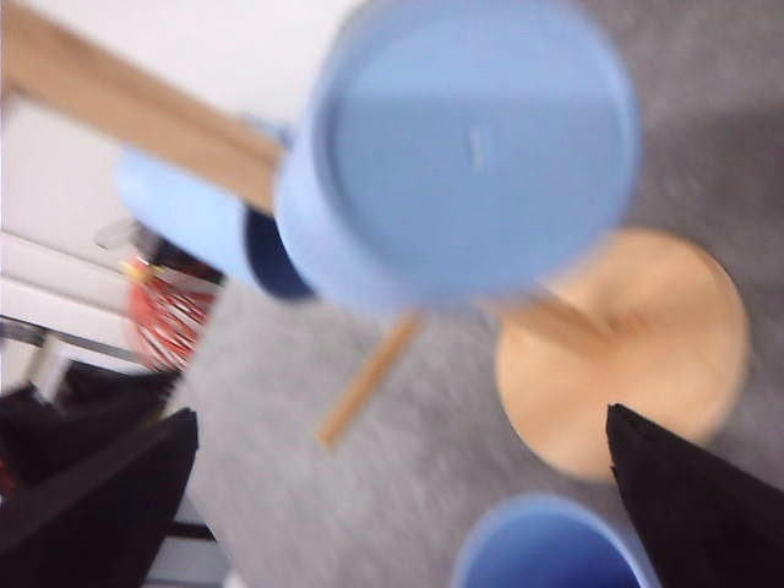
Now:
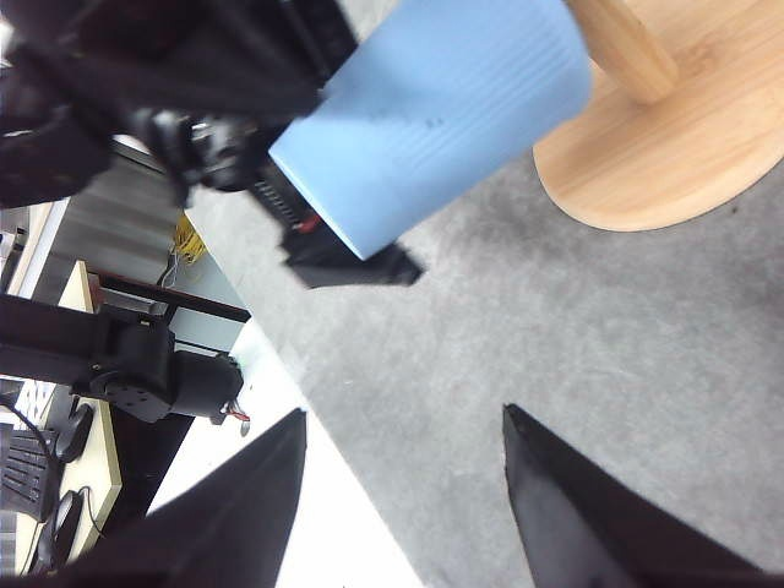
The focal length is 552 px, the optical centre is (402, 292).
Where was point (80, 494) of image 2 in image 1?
out of view
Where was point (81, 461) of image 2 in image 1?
out of view
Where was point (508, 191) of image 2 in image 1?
[485, 435]
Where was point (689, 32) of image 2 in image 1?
[616, 298]
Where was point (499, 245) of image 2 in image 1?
[485, 493]
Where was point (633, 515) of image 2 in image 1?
on the gripper
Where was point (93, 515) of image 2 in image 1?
out of view
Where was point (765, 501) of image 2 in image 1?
out of view
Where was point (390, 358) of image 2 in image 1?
out of view
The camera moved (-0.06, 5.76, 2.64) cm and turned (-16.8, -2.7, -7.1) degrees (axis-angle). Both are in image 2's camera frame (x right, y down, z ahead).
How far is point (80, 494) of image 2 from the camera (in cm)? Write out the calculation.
Match in image 1: out of view, so can't triangulate
Depth by eye ≈ 83.8 cm
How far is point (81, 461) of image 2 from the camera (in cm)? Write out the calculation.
Match in image 1: out of view, so can't triangulate
Depth by eye ≈ 88.5 cm
